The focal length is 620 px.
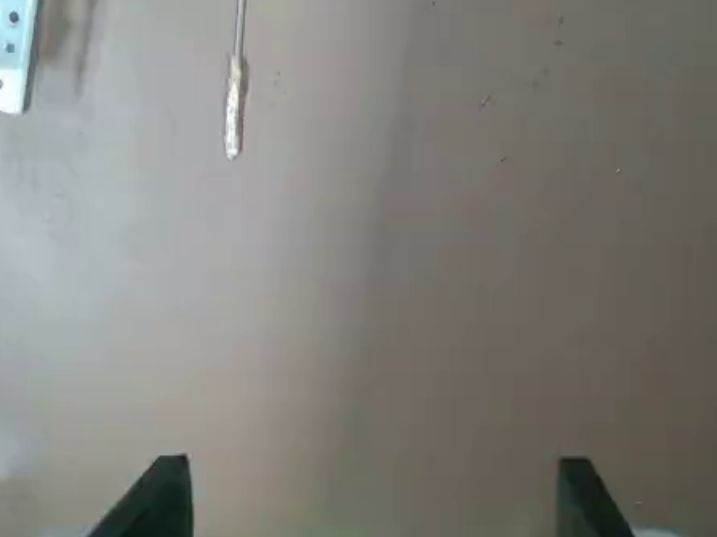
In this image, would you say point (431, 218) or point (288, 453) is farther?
point (288, 453)

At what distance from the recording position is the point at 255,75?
57.9 cm

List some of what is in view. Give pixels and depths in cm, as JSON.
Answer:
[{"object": "brush", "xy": [237, 71], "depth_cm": 58.0}]

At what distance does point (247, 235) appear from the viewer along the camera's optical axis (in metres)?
0.619

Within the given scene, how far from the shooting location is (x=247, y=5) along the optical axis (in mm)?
564

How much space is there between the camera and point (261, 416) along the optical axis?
2.191ft

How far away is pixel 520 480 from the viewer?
26.09 inches

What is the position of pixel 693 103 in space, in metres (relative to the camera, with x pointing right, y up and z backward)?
(0.315, 0.156, -0.550)

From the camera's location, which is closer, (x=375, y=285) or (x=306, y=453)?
(x=375, y=285)

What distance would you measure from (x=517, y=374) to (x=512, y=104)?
0.896 ft

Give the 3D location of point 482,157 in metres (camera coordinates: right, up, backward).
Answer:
(0.119, 0.106, -0.580)

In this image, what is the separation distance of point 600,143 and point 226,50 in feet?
1.183

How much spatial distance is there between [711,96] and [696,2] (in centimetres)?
8.7

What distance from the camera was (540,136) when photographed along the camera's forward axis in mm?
570

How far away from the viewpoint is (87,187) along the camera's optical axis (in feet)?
2.036

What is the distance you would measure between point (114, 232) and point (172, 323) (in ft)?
0.350

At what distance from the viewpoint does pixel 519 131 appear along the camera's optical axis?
0.571m

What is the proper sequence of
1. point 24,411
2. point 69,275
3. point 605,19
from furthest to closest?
point 24,411
point 69,275
point 605,19
